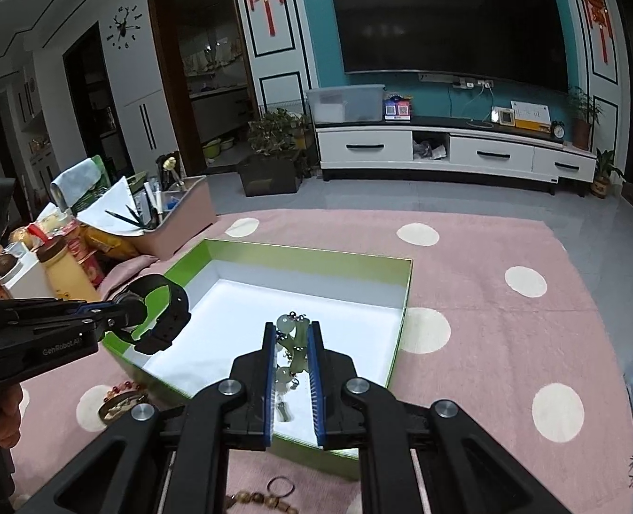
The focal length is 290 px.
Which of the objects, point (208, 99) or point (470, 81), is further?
point (208, 99)

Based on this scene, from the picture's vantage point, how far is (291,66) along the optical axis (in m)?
1.729

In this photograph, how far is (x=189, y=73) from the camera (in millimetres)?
3076

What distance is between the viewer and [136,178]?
574mm

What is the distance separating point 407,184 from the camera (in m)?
1.725

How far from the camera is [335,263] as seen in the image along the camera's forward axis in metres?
0.321

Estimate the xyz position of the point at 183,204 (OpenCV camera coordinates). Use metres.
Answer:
(-0.252, -0.101, 0.503)

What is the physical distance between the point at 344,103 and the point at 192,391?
1732 mm

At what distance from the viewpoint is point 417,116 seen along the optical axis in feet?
5.553

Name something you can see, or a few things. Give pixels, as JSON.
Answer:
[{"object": "box", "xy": [395, 327]}, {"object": "small ring", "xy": [280, 486]}, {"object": "pale green bead bracelet", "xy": [291, 326]}]

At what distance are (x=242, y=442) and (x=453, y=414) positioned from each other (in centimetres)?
5.8

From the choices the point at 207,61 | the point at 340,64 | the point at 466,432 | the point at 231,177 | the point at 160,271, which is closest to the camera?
the point at 466,432

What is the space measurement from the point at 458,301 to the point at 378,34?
6.164ft

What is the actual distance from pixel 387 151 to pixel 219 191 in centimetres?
125.2

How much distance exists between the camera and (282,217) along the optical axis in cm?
55.5

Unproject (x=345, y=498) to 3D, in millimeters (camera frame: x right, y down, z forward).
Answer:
(27, 187, 165)

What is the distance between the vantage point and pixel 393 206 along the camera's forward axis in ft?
4.974

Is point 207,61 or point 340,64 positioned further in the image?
point 207,61
